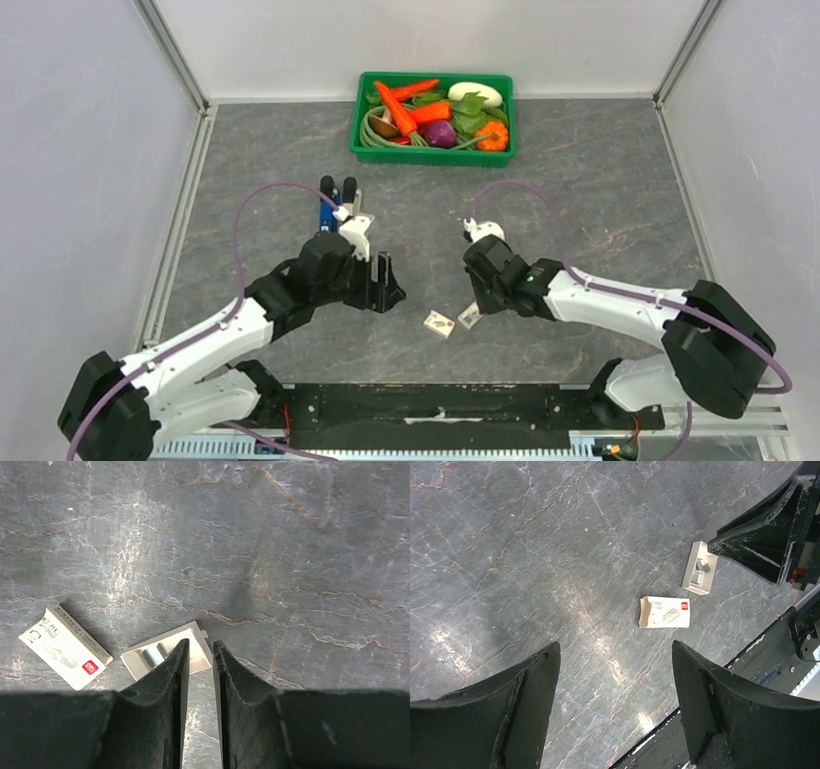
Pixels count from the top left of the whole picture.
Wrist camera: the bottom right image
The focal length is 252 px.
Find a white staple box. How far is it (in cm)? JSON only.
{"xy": [664, 612], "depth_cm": 25.3}
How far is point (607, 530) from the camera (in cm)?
24.0
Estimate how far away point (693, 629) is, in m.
0.294
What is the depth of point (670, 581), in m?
0.275
